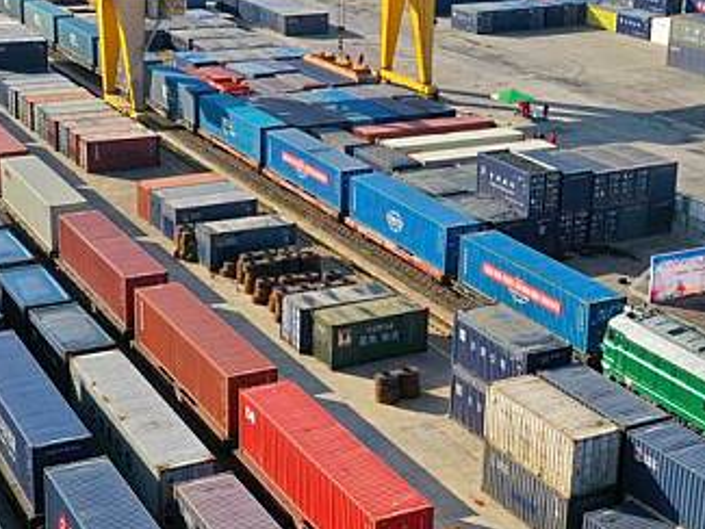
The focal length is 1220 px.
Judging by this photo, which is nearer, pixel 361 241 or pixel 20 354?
pixel 20 354

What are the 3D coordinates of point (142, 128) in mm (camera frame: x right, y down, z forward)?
(-12656, -8150, 73312)

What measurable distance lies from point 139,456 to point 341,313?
1524 centimetres

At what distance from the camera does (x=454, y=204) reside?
57984 mm

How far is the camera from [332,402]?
4494 centimetres

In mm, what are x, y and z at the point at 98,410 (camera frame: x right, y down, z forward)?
(-7840, 4523, 37544)

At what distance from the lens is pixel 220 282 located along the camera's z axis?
55073 millimetres

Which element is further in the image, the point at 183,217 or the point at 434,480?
the point at 183,217

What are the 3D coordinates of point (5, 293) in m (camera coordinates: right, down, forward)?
(-13.21, 1.12, 46.29)

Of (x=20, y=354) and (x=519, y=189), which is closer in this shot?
(x=20, y=354)

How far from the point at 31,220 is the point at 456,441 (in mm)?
25962

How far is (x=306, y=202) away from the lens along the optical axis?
65.7m

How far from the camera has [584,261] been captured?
59.5 meters

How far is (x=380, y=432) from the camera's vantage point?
4291 cm

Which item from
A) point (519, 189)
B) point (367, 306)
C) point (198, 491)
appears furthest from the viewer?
point (519, 189)

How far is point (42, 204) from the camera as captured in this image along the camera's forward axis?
2200 inches

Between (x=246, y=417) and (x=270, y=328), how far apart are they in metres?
13.7

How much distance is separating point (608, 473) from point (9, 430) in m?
17.4

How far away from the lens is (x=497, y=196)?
194 feet

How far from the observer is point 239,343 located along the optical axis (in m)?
41.0

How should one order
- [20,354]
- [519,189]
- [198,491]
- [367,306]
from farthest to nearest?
[519,189] > [367,306] > [20,354] > [198,491]

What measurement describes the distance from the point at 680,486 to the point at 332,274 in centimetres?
2397

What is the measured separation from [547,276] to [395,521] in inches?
775
